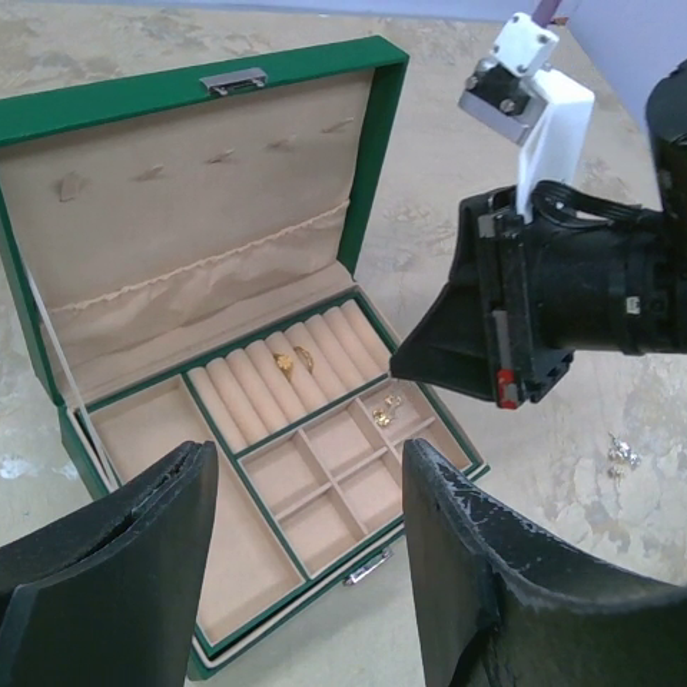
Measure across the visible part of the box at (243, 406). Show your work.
True size ~ 28.6 cm
Edges: (178, 70), (285, 621)
Size in the image = sqrt((285 - 178)**2 + (621 - 70)**2) = 561 px
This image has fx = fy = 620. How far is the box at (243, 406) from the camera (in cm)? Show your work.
Distance from the camera = focal length * true size / size in the image = 620 * 28.6 / 561 = 31.6 cm
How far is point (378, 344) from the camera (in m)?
0.448
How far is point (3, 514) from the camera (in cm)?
36.8
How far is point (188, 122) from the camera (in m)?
0.295
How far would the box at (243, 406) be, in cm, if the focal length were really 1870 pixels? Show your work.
Distance from the camera = focal length * true size / size in the image = 1870 * 28.6 / 561 = 95.3 cm
